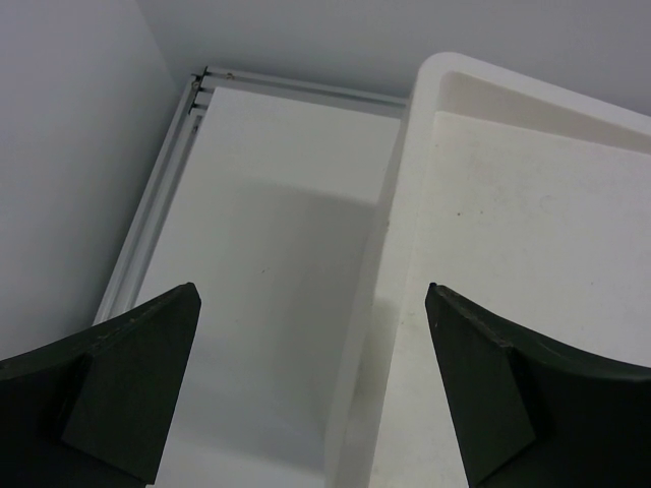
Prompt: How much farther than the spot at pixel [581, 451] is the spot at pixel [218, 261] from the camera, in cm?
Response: 41.5

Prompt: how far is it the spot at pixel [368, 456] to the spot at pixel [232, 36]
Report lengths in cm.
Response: 55.8

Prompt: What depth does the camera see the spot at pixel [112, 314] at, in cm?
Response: 48.6

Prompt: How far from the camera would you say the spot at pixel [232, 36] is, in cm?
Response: 55.0

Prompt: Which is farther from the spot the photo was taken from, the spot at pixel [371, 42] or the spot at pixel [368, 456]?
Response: spot at pixel [371, 42]

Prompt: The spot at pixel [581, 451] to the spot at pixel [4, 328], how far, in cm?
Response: 53.1

